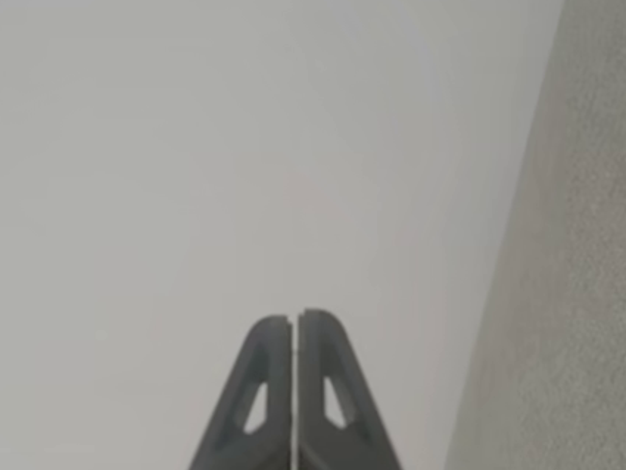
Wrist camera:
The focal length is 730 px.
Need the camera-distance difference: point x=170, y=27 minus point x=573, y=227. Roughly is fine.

17 centimeters

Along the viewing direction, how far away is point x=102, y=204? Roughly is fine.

56 centimeters

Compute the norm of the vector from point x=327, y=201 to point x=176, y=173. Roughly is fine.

12 centimeters

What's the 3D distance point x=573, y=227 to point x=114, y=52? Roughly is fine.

34 centimeters

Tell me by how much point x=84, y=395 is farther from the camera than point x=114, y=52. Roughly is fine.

13 centimeters

